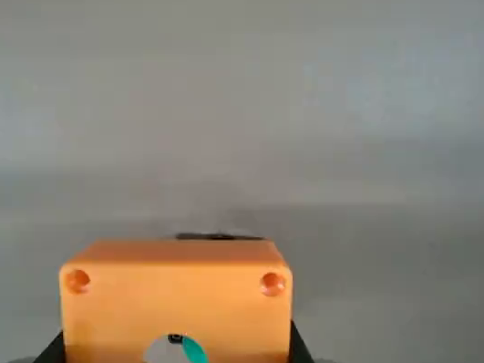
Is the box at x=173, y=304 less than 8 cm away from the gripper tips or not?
Yes.
